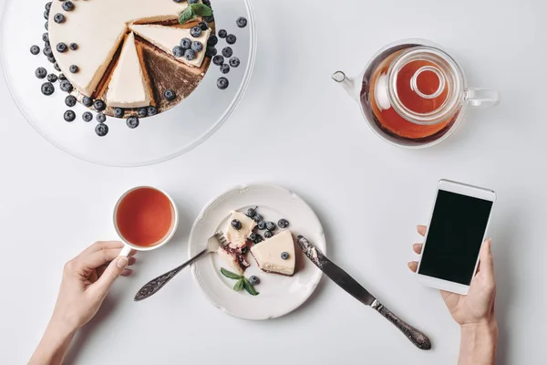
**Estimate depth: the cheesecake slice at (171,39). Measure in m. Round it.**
1.1 m

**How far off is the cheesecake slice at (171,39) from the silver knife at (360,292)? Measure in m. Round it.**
0.4 m

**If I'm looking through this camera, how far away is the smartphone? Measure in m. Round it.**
1.2 m

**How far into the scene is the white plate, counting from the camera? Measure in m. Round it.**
1.2 m

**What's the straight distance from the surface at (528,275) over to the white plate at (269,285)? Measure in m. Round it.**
0.4 m

